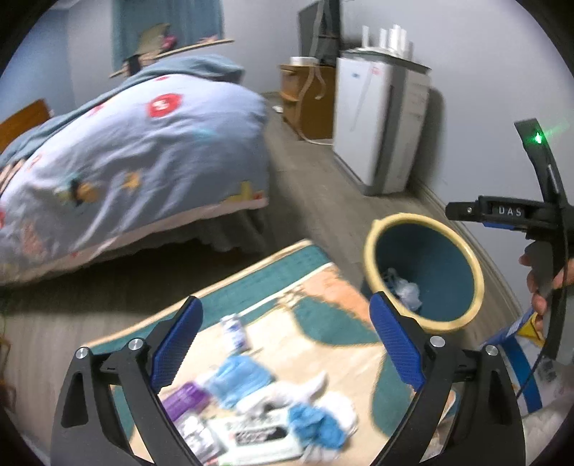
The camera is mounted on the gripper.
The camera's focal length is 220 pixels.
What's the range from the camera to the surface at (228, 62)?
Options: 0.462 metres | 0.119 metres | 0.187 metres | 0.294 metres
0.462 metres
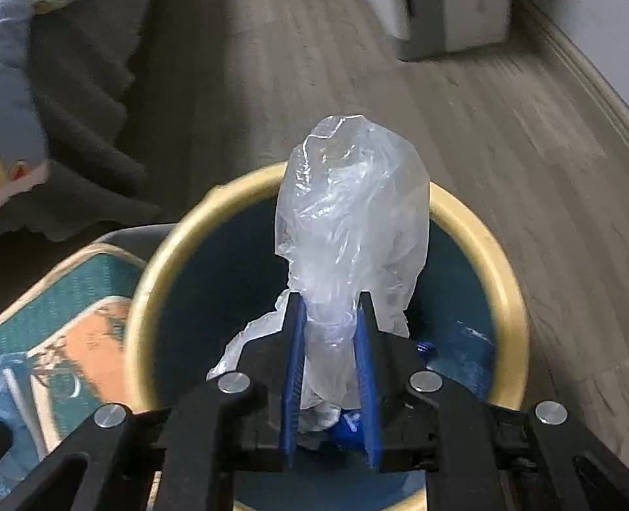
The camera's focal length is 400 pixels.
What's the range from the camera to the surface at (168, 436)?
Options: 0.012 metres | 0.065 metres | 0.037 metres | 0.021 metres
0.065 metres
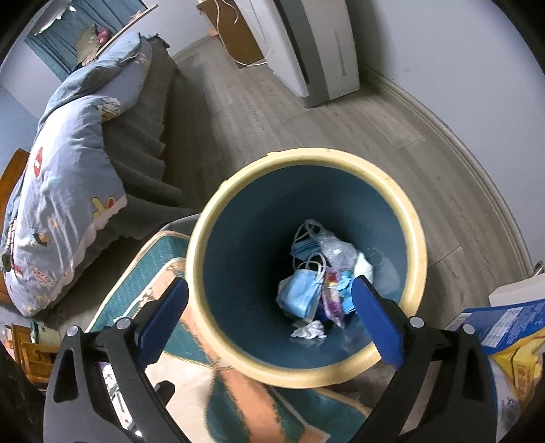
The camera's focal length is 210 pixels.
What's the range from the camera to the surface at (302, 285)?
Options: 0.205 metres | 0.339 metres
0.339 metres
